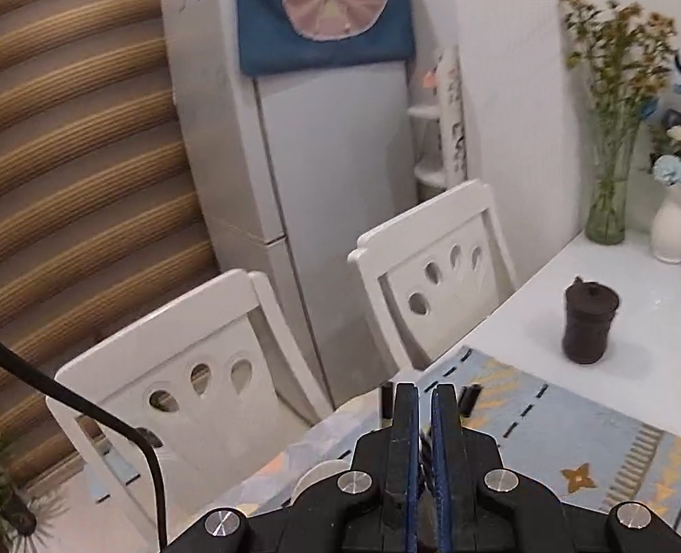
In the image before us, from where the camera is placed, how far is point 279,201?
0.999 meters

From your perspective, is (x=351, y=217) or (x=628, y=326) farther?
(x=351, y=217)

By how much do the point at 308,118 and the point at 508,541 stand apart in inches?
39.59

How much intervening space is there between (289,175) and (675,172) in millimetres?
832

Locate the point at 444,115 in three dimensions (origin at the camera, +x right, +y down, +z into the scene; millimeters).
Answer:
(212, -346, 846)

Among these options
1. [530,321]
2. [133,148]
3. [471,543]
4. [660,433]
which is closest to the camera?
[471,543]

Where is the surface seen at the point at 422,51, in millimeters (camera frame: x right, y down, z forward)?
(203, -626, 1048)

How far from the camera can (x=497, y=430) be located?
0.439 metres

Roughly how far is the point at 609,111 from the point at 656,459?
2.109 feet

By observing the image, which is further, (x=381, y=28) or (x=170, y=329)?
(x=381, y=28)

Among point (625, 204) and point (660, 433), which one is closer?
point (660, 433)

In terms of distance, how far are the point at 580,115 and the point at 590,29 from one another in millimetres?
185

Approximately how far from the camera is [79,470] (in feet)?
4.686

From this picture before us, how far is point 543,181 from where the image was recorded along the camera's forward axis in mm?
760

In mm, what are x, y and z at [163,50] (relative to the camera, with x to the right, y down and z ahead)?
(-646, -772, 1237)

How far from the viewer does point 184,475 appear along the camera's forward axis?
0.520m

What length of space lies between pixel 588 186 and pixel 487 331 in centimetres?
44.2

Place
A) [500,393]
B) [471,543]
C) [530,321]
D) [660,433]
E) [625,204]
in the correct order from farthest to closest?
[625,204], [530,321], [500,393], [660,433], [471,543]

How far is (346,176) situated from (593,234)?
0.620 metres

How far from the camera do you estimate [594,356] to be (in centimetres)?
49.0

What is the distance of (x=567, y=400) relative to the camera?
45.3 centimetres

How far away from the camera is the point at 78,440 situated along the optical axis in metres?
0.445

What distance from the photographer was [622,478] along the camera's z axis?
334mm
